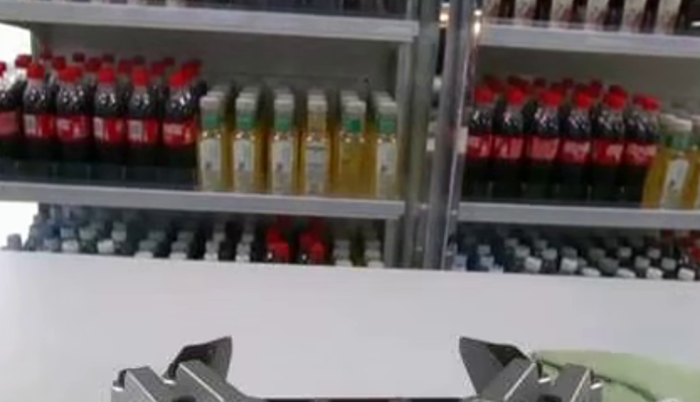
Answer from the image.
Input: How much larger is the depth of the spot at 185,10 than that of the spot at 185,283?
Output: About 48.9 cm further away.
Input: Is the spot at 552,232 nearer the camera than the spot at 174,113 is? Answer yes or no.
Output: No
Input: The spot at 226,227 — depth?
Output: 134.5 cm.
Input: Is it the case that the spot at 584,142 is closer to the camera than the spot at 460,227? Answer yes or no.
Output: Yes
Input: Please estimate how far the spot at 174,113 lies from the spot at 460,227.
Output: It's about 76.2 cm.
